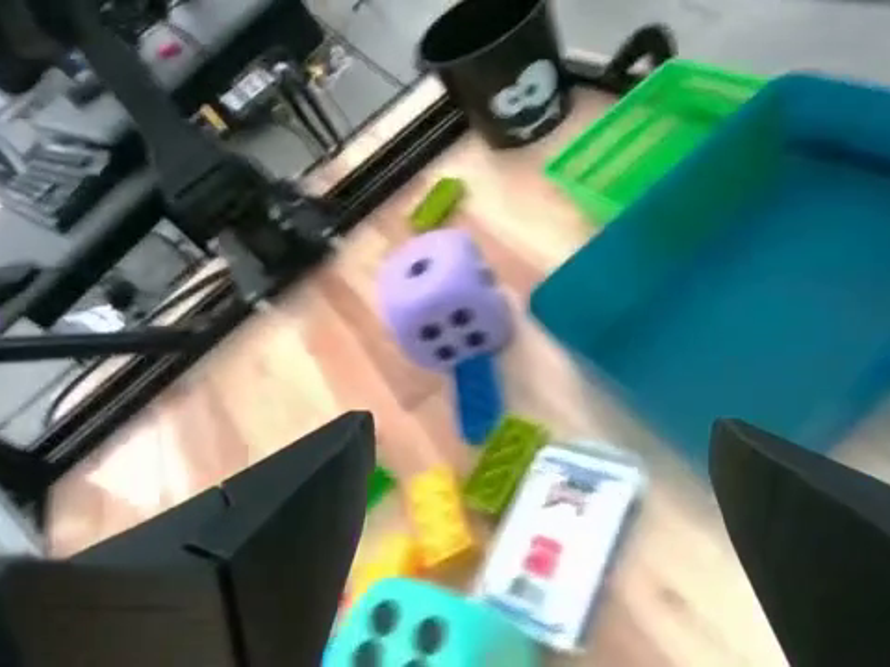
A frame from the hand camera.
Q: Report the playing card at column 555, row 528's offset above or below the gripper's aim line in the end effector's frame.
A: 17.1 centimetres down
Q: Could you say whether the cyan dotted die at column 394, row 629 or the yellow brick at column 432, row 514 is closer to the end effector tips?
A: The cyan dotted die
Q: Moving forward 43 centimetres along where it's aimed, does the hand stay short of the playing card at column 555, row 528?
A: Nope
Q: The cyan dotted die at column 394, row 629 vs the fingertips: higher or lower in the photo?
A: Lower
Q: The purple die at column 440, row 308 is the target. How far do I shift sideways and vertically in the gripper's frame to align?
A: 4.5 centimetres left, 7.7 centimetres down
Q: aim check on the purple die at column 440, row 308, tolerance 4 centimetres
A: Nope
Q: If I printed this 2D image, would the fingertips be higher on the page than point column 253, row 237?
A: Nope
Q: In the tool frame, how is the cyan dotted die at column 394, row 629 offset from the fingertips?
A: 5.5 centimetres left, 17.6 centimetres down, 12.2 centimetres forward
